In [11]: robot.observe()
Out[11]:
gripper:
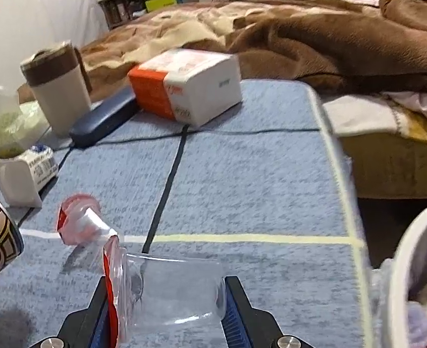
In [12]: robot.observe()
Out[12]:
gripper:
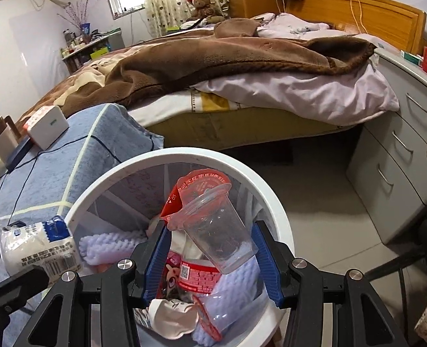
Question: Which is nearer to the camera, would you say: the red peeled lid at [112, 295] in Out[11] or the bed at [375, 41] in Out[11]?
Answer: the red peeled lid

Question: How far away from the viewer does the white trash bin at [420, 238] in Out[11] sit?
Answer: 19.6 cm

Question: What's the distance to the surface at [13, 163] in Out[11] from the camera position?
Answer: 28.5 cm

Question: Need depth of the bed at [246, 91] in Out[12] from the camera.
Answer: 50.4 cm

